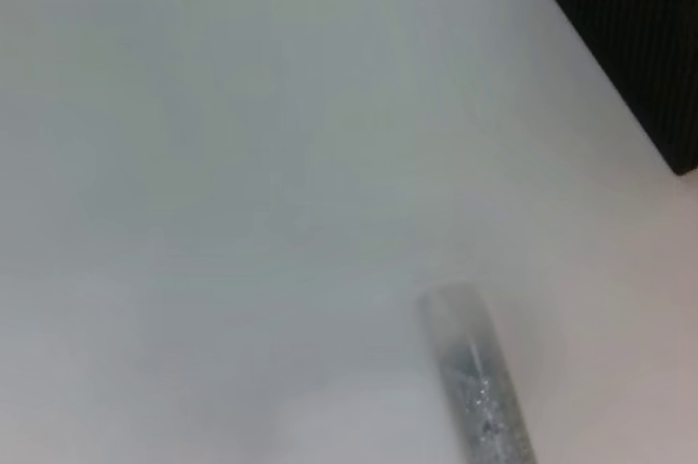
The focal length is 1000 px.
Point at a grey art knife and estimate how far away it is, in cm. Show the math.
Position in the image: (484, 405)
Edge pixels: (450, 408), (513, 387)
Span in the image = √((513 − 450)² + (408 − 387)²) = 66 px
Actual span ≈ 1.6 cm
Depth = focal length × actual span ÷ span in the image = 1000 × 1.6 ÷ 66 = 24.2 cm
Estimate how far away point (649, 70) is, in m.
0.259
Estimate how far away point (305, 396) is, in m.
0.243
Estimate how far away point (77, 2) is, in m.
0.271
